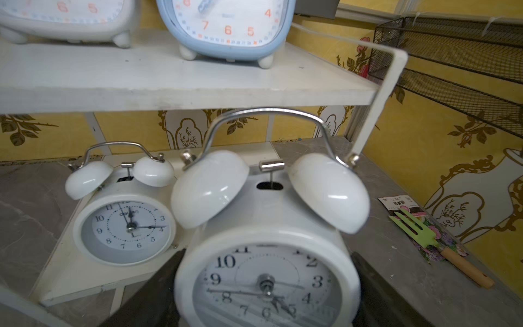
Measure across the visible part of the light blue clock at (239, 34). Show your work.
Actual size ≈ 7.8 cm
Endpoints: (173, 34), (286, 34)
Apparent size = 286 - 173 = 113 px
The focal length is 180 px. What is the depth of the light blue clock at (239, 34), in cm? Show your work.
Depth = focal length × actual size / apparent size = 180 × 7.8 / 113 = 12.4 cm
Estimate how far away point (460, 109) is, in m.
0.439
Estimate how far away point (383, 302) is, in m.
0.065
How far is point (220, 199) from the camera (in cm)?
6.8
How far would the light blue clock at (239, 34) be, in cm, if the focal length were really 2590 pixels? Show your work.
Depth = focal length × actual size / apparent size = 2590 × 7.8 / 113 = 178.8 cm
